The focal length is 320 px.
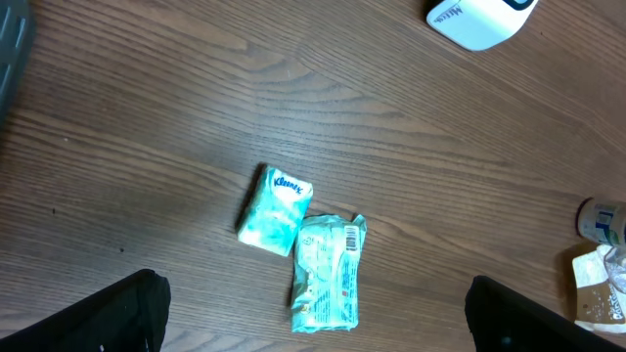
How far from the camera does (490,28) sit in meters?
0.333

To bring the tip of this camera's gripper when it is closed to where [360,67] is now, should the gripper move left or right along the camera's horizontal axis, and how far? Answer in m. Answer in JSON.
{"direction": "right", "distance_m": 0.051}

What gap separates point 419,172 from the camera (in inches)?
14.96

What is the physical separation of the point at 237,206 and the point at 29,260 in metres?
0.173

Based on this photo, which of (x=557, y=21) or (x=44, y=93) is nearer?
(x=44, y=93)

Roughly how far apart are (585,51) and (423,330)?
1.506 feet

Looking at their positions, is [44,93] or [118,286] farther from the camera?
[44,93]

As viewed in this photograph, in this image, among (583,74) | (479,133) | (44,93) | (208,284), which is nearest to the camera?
(44,93)

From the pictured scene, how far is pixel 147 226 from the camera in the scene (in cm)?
28.7

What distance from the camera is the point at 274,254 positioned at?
1.084 feet

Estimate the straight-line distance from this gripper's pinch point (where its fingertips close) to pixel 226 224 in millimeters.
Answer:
232

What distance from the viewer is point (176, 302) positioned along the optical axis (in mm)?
303

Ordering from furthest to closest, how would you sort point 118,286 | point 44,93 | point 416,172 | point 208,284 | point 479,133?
point 479,133, point 416,172, point 208,284, point 44,93, point 118,286

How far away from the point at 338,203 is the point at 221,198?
0.124m

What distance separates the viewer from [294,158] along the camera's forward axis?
0.327 metres

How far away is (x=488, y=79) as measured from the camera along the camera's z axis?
1.316 ft

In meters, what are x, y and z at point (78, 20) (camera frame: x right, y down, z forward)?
(-0.190, -0.127, 0.254)

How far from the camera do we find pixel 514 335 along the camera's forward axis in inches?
2.94

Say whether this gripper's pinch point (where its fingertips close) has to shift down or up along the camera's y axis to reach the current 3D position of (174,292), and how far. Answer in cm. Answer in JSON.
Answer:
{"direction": "down", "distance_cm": 7.8}

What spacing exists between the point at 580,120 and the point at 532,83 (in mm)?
116

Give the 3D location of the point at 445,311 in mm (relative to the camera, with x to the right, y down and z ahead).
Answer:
(174, 179, 418)

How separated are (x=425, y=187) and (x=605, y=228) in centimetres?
29.9

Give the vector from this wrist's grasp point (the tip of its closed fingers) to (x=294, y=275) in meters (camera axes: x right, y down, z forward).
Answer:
(-0.019, 0.069, 0.233)

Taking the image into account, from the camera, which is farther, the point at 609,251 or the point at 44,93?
the point at 609,251

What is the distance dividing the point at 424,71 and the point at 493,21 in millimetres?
81

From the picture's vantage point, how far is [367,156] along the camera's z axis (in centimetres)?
35.4

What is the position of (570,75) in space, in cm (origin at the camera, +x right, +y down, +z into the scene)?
(36.8, -14.4, 45.0)
